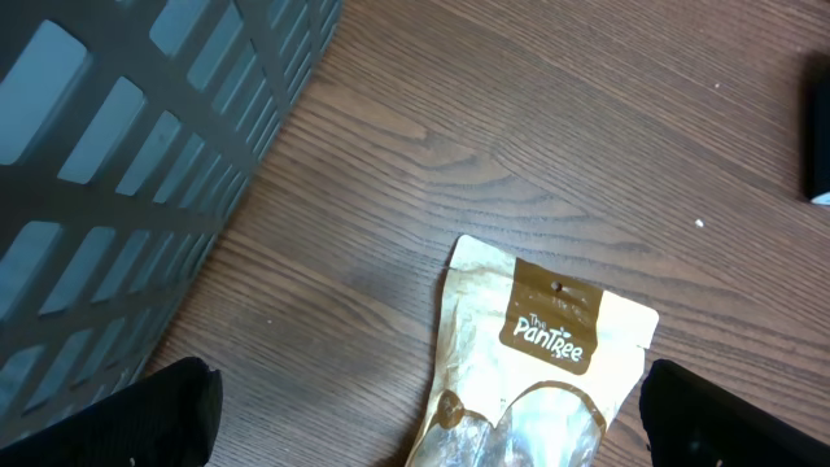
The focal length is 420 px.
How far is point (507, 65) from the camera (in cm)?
31.0
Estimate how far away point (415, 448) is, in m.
0.266
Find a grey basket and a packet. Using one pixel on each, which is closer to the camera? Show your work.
Grey basket: pixel (151, 88), depth ≈ 11.3 cm
Packet: pixel (546, 337), depth ≈ 27.7 cm
Depths: 11.3 < 27.7
Closer to the camera: grey basket
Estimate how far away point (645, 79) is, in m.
0.322
